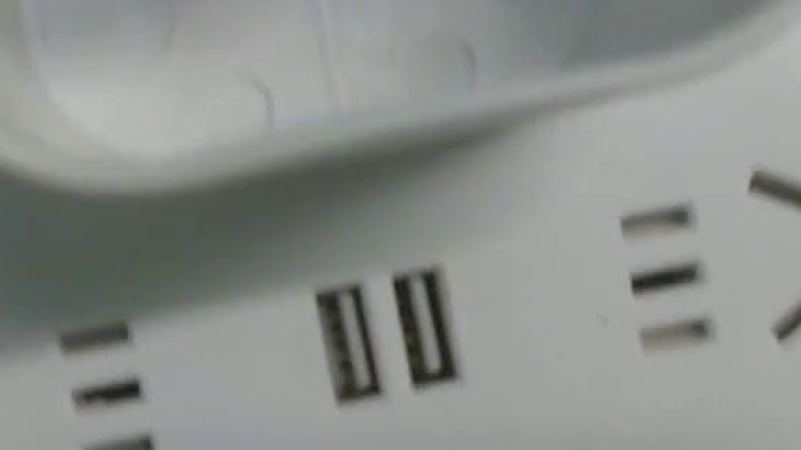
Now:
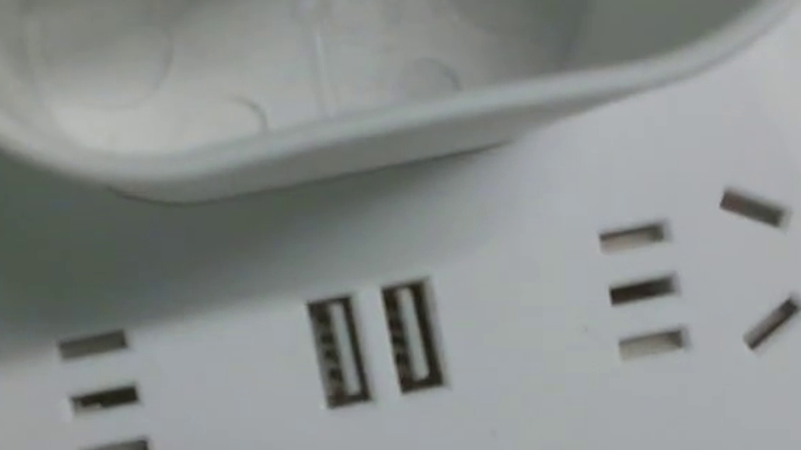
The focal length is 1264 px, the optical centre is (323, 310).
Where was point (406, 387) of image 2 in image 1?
[417, 380]
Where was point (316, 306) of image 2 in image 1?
[324, 297]
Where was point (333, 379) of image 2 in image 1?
[342, 371]
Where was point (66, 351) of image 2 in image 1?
[68, 345]
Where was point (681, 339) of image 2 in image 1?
[705, 331]
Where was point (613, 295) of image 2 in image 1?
[635, 284]
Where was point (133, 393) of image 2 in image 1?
[137, 388]
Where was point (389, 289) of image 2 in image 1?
[400, 279]
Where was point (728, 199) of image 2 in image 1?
[757, 181]
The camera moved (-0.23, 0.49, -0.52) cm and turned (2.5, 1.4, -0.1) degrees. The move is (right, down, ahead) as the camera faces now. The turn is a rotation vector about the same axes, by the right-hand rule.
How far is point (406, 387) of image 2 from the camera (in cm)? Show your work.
In image 1: (417, 380)
Lens distortion: small
With the camera's turn undone = (417, 380) rotated by (-2.5, -1.4, 0.1) degrees = (386, 435)
Shift in y = 435 - 387 = 48 px
Pixels from centre = 435 - 310 = 125 px
Depth = (focal length * move down - pixels from centre * move ahead) / shift = (1264 * 0.49 - 125 * (-0.52)) / 48 = (619.36 - (-65)) / 48 = 684.36 / 48 = 14.3 cm
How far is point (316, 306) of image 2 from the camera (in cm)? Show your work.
In image 1: (324, 297)
Lens distortion: small
With the camera's turn undone = (324, 297) rotated by (-2.5, -1.4, 0.1) degrees = (293, 352)
Shift in y = 352 - 306 = 46 px
Pixels from centre = 352 - 310 = 42 px
Depth = (focal length * move down - pixels from centre * move ahead) / shift = (1264 * 0.49 - 42 * (-0.52)) / 46 = (619.36 - (-21.84)) / 46 = 641.2 / 46 = 13.9 cm
